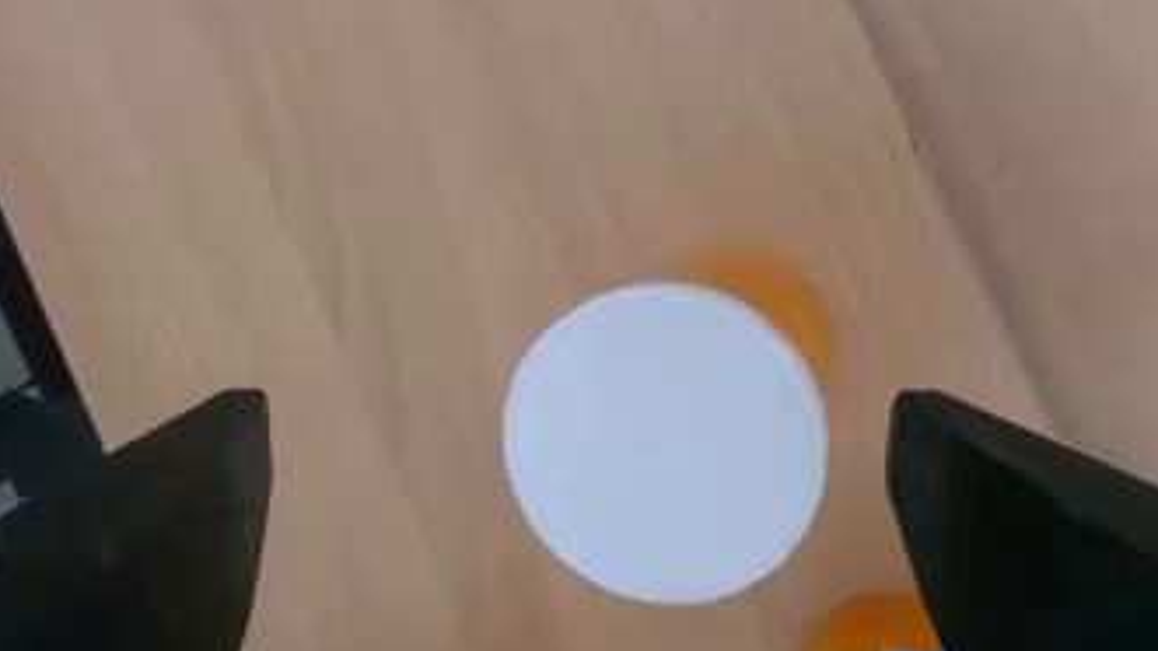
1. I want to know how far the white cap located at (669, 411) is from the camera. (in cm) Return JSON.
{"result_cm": 15.5}
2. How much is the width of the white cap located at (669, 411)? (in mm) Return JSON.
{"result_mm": 44}
